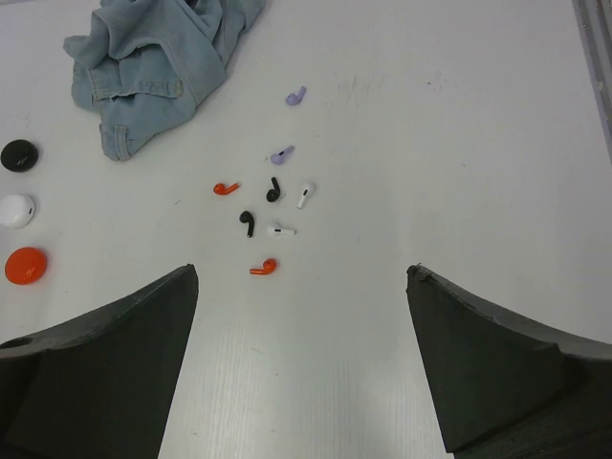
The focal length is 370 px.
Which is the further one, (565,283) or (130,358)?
(565,283)

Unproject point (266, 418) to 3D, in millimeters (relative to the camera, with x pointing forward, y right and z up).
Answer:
(383, -41, -194)

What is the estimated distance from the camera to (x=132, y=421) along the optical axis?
9.4 cm

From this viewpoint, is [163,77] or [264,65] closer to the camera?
[163,77]

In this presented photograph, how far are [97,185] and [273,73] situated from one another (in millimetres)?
285

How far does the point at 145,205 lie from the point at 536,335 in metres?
0.480

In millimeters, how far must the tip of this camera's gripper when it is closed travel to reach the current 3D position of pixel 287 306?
273

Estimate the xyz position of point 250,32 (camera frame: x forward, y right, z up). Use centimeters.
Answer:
(54.0, -8.1, 28.9)

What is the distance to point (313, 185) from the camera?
451 millimetres

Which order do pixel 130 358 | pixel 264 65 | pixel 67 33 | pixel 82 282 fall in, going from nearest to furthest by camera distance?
pixel 130 358 < pixel 82 282 < pixel 264 65 < pixel 67 33

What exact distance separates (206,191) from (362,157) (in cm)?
20.0

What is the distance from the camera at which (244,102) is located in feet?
1.656

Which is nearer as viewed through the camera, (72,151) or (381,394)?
(381,394)

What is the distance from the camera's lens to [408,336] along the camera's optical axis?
38.4cm

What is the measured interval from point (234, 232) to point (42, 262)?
0.253 m

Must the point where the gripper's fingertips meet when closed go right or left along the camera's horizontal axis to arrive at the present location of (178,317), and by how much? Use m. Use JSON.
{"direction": "left", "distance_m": 0.042}

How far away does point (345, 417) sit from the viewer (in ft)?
1.218

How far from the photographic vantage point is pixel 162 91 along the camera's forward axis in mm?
487

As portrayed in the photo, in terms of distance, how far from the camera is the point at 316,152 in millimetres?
464

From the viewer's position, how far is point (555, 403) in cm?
6.3

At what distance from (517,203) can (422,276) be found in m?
0.336

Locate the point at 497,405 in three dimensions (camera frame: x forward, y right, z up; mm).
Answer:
(81, 42, -38)

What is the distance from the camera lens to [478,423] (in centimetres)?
9.0

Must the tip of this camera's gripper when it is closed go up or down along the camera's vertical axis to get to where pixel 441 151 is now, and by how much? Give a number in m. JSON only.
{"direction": "up", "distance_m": 0.110}

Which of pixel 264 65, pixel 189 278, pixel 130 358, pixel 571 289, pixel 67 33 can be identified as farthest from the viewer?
pixel 67 33

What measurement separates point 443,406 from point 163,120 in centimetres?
48.0

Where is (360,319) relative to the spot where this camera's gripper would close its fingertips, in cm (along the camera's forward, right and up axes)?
(24.7, 6.0, -7.8)
